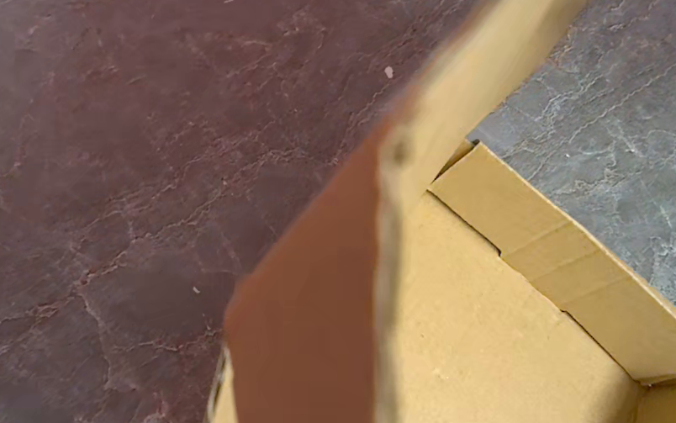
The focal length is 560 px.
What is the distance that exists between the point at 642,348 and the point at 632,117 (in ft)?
0.513

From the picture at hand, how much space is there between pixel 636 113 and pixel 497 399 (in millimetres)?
216

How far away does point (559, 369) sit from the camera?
0.308m

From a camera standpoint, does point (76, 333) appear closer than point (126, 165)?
Yes

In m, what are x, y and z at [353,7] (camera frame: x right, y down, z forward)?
(0.005, -0.113, 0.358)

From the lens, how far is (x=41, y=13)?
0.266 m

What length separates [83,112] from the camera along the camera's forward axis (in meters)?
0.256

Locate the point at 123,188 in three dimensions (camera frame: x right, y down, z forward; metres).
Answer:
(-0.099, -0.010, 0.250)

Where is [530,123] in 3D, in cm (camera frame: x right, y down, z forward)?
(10.4, -4.7, 37.9)

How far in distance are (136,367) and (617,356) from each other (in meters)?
0.232

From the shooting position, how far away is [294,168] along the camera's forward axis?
11.64 inches

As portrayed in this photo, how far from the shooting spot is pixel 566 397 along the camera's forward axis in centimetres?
30.4

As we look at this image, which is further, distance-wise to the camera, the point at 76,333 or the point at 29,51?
the point at 29,51

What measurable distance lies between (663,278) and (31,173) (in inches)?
13.30

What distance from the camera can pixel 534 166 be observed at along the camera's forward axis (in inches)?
14.39

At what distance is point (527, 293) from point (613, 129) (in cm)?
13.9

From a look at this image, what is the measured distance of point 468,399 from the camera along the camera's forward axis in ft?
0.919

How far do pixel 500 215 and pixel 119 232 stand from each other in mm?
181

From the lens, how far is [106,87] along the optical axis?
0.875 ft

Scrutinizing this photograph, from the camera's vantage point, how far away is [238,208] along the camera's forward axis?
0.896 ft
